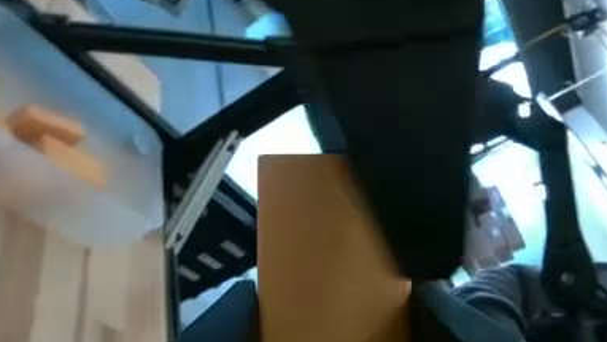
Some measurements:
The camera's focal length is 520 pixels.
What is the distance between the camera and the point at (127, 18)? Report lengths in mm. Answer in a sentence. From where the picture was taken, the point at (127, 18) is about 2129 millimeters away.
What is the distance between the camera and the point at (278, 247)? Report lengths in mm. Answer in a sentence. From where the picture was taken, the point at (278, 247) is about 93 millimeters away.
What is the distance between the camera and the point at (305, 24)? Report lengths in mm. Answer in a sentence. From where the picture was taken, the point at (305, 24) is about 79 millimeters away.
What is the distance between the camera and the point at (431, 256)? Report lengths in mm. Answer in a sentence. From where the picture was taken, the point at (431, 256) is about 76 millimeters away.
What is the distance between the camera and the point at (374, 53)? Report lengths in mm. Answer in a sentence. From where the picture was taken, the point at (374, 53) is about 78 millimeters away.
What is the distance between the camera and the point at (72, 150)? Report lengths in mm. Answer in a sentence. From where the picture was taken, the point at (72, 150) is about 439 millimeters away.
